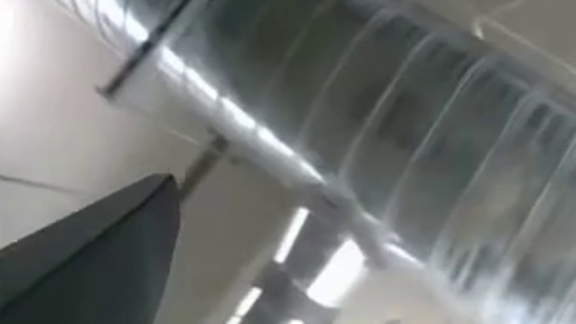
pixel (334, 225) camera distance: 1.62 m.
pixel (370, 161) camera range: 1.47 m.
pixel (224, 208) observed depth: 2.12 m.
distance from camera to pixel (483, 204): 1.31 m.
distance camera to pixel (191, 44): 1.78 m.
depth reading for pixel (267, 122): 1.65 m.
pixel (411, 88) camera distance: 1.44 m.
